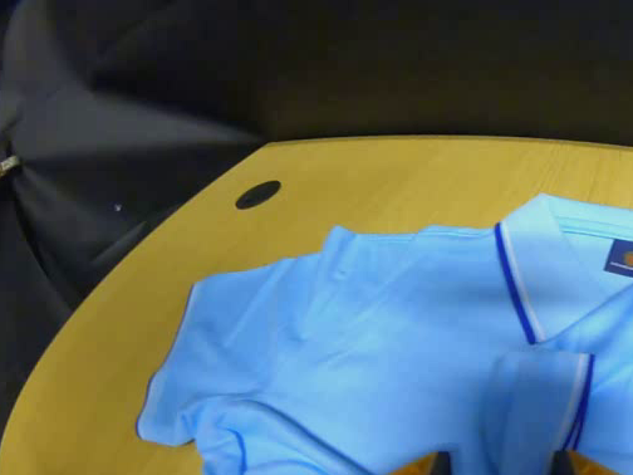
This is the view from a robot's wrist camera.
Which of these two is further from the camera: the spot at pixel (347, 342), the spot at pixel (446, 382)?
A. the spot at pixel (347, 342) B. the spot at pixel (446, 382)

A.

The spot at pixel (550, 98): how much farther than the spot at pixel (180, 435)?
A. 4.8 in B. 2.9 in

B.

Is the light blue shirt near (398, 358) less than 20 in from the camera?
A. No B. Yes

B.

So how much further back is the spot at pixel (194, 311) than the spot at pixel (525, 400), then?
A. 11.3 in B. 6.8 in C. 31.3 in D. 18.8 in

B.

